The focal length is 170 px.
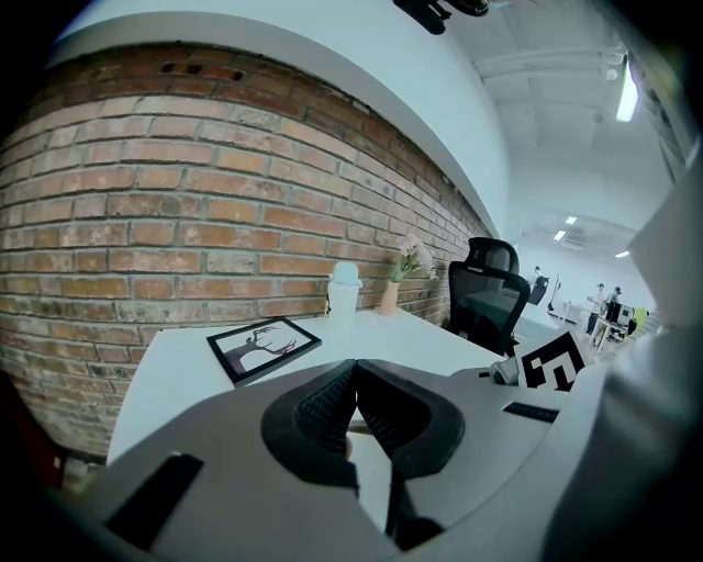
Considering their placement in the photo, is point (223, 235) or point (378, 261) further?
point (378, 261)

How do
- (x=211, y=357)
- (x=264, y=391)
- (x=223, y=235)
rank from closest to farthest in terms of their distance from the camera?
(x=264, y=391) → (x=211, y=357) → (x=223, y=235)

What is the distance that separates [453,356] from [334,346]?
12.49 inches

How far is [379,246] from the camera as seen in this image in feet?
1.90

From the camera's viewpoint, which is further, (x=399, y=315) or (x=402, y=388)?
(x=399, y=315)

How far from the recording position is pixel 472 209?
42.70 inches

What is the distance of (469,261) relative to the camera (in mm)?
766

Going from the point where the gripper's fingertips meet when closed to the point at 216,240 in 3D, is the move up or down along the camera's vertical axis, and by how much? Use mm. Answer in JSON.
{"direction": "up", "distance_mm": 137}

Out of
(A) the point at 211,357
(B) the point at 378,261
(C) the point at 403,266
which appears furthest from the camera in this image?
(B) the point at 378,261

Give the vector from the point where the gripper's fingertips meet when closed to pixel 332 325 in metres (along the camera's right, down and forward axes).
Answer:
(-0.061, 0.069, 0.320)

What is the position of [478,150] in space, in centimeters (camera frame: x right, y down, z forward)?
(64.6, -66.2, 59.8)

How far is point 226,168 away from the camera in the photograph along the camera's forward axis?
0.26 metres

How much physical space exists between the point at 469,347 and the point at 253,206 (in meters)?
0.70

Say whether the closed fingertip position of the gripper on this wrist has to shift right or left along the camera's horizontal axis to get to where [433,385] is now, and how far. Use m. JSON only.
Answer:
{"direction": "right", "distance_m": 0.029}

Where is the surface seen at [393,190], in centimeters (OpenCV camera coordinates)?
(15.2, -32.7, 55.6)

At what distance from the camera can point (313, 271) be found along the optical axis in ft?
1.49

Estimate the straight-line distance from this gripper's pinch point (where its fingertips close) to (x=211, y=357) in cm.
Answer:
31.0

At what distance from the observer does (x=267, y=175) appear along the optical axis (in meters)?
0.32

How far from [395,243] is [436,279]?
46.7 centimetres

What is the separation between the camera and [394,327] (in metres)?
0.52

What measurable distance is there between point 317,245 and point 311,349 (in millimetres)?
267

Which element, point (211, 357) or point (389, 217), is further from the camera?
point (389, 217)

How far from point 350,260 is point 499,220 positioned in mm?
1575

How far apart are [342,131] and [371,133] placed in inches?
4.68

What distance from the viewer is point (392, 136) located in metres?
0.49

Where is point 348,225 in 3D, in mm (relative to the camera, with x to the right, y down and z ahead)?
(-11, -163, 484)

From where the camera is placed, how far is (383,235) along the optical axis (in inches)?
22.87
